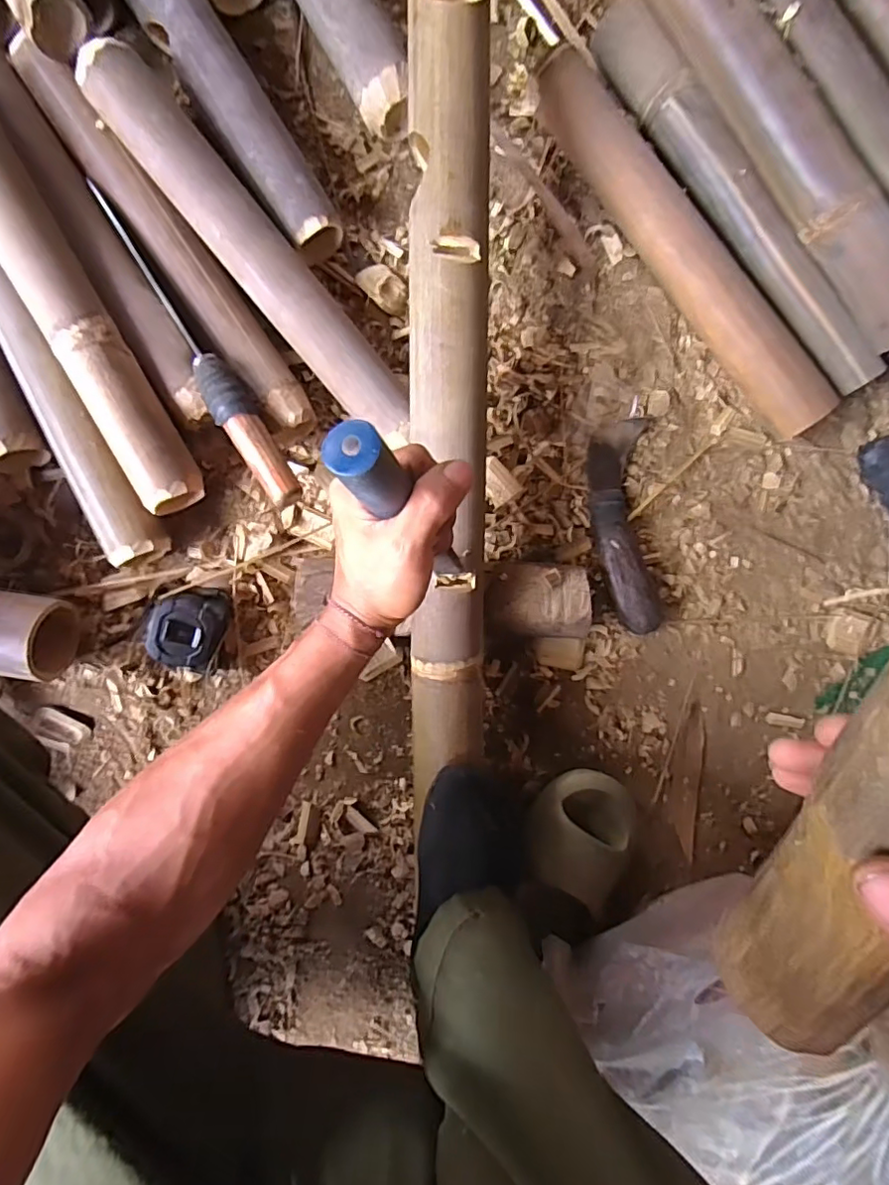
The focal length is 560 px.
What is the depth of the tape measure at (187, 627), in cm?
52.2
